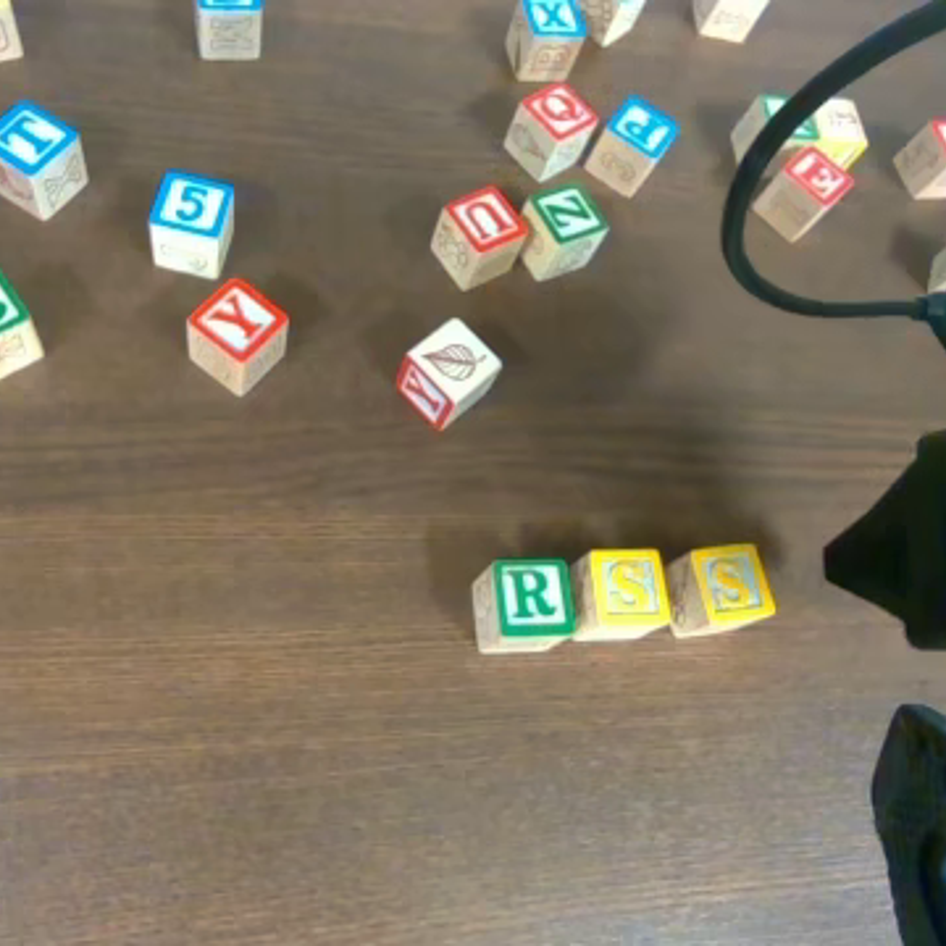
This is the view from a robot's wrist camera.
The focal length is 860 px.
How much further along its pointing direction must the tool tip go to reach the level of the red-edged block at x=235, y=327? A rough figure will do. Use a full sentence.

Looking down the gripper's axis, the fingertips are behind the red-edged block at x=235, y=327 by 26 cm.

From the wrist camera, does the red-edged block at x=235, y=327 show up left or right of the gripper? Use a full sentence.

Relative to the end effector, the red-edged block at x=235, y=327 falls on the left.

